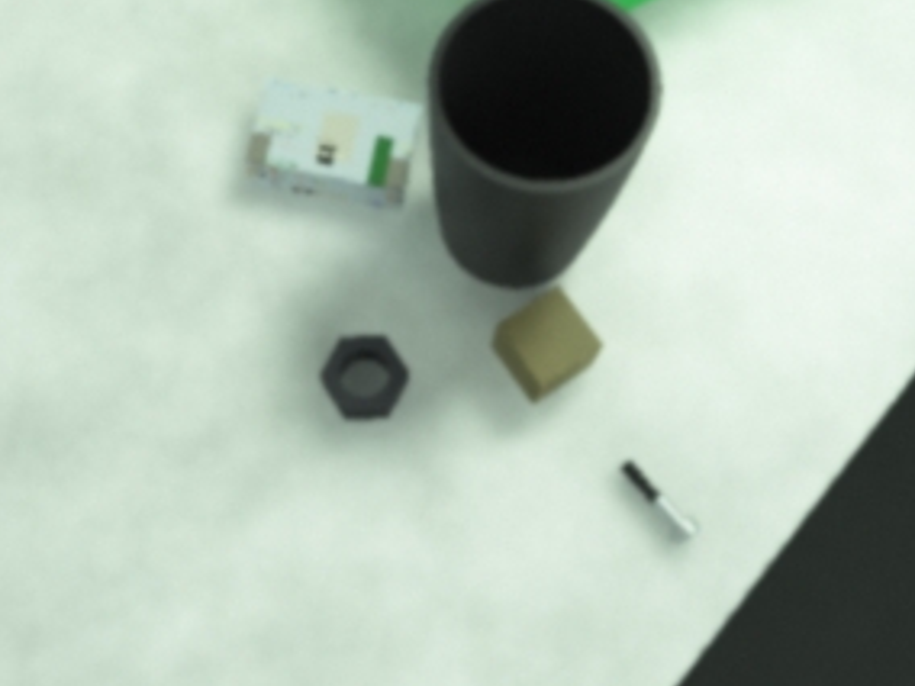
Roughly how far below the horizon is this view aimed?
73 deg.
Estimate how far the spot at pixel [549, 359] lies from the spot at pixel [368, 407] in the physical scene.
3.0 in.
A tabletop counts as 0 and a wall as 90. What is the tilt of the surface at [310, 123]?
0 deg.
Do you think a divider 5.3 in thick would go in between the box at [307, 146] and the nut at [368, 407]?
No.
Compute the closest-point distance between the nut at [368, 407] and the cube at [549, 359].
1.5 in.
